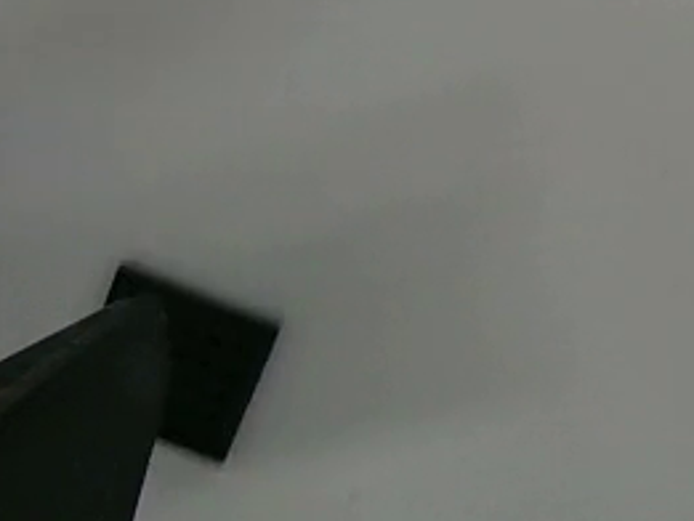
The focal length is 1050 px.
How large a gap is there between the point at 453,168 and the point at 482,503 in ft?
0.344

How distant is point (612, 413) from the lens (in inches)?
11.87

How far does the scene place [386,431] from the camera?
1.024ft

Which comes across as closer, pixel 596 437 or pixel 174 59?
pixel 174 59

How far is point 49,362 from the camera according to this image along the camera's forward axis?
0.403ft

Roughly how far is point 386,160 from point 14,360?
0.170m

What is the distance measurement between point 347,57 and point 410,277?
0.064 metres

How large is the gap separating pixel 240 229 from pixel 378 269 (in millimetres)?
40

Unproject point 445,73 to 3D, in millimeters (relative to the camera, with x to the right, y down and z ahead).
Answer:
(26, -50, 273)

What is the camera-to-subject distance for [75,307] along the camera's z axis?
309mm

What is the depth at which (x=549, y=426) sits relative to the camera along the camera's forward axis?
0.305 m

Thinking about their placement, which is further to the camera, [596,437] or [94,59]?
[596,437]

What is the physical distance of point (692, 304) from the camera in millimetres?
287

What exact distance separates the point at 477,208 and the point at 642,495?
0.339ft

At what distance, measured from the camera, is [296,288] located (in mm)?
299

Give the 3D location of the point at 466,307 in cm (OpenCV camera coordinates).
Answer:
(3.4, 1.3, 29.5)

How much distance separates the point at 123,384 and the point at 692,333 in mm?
195

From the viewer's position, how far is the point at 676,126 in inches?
10.64

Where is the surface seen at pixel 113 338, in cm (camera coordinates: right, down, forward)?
(-2.9, 1.0, 13.7)

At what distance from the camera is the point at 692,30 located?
10.27 inches
